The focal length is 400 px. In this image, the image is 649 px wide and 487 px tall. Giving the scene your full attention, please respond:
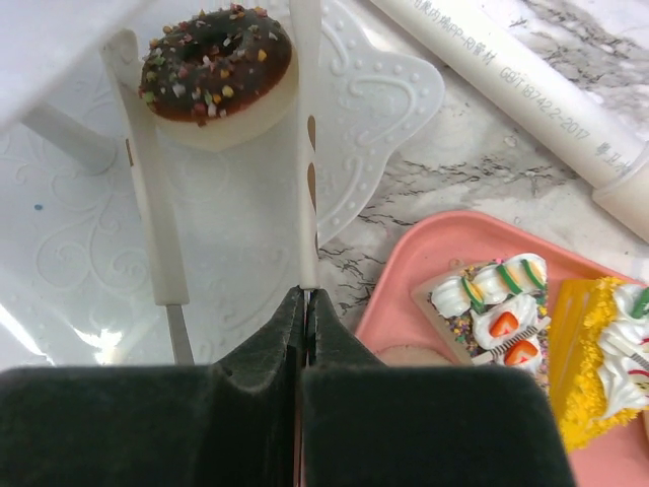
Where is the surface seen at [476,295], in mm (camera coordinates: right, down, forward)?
(53, 18, 143)

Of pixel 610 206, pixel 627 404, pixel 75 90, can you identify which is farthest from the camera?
pixel 75 90

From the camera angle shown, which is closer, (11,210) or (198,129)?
(198,129)

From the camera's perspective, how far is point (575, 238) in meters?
0.18

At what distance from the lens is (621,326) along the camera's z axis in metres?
0.14

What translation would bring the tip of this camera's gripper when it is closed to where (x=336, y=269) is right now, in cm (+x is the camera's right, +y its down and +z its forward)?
(1.0, -0.9, 3.7)

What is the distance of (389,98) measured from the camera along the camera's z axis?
0.18 meters

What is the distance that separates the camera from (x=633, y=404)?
0.14 meters

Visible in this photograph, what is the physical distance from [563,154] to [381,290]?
0.335 feet

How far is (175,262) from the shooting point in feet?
0.59

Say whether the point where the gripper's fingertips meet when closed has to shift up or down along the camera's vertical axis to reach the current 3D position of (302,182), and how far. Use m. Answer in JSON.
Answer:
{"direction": "up", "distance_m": 0.043}

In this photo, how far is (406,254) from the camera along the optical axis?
0.589 ft

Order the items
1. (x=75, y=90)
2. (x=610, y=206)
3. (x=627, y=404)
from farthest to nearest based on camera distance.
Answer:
(x=75, y=90) > (x=610, y=206) > (x=627, y=404)

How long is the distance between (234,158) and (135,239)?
0.06 meters

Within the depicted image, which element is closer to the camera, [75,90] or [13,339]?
[13,339]

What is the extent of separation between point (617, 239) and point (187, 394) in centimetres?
21.2

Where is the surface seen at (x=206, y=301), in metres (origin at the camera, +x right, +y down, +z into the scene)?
(-0.055, 0.025, 0.179)

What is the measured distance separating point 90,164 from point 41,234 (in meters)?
0.04

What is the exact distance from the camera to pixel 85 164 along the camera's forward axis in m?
0.19

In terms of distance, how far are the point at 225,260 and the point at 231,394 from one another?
0.488ft

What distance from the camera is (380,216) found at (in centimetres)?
18.9

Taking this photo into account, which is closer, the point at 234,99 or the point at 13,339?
the point at 234,99

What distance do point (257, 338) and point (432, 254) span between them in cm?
10.7

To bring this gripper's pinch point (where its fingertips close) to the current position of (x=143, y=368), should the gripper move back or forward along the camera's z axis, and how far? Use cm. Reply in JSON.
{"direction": "back", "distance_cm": 11.4}

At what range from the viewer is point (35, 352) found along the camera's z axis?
6.92 inches

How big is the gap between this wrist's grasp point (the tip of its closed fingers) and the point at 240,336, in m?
0.04

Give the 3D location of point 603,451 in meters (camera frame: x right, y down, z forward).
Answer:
(0.119, 0.088, 0.169)
